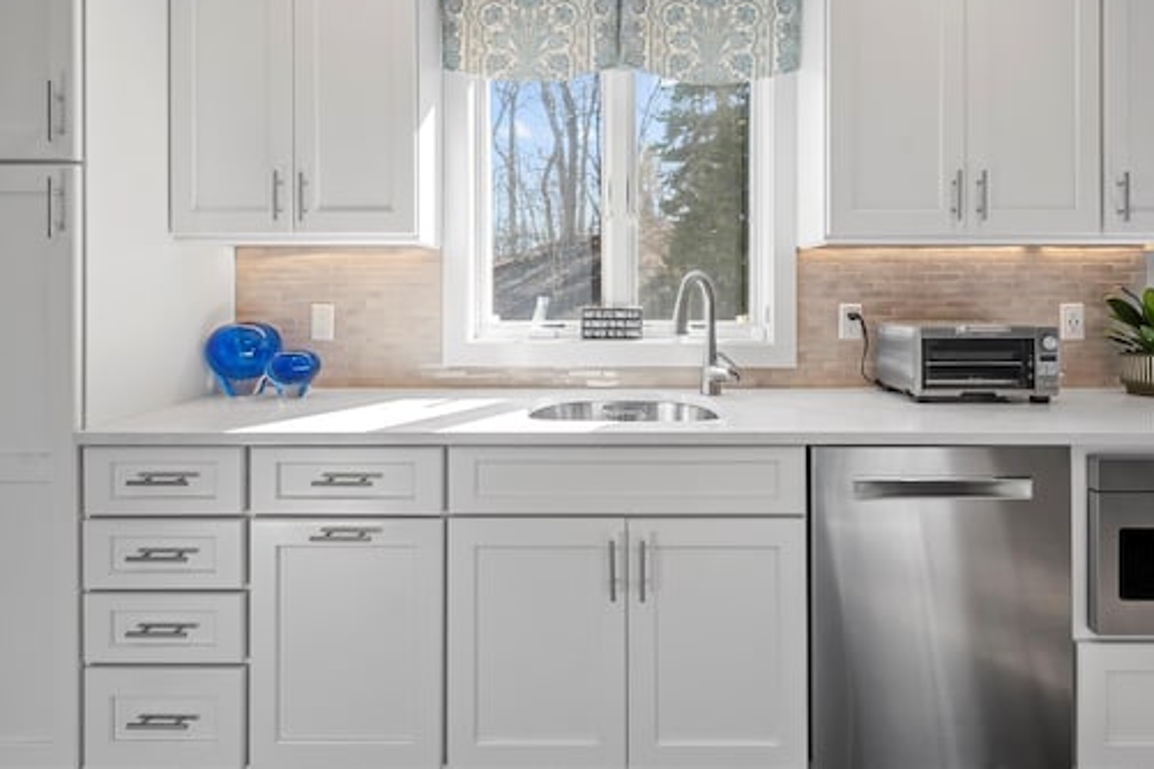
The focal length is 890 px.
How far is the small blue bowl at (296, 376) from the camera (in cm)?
257.6
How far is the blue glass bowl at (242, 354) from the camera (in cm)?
256.4
